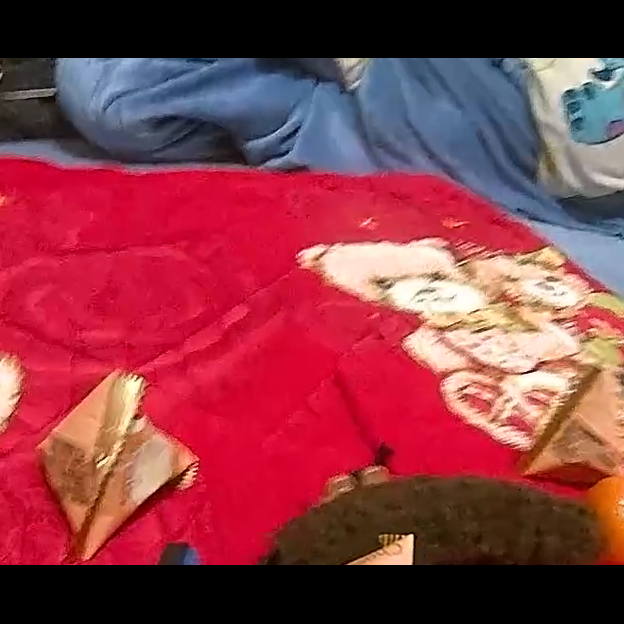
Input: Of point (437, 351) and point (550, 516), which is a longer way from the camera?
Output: point (437, 351)
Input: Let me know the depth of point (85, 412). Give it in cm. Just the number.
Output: 16.5
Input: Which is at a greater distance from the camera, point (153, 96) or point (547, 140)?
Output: point (547, 140)
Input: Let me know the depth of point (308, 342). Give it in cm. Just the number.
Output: 31.1
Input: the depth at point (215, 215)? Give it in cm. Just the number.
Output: 48.2
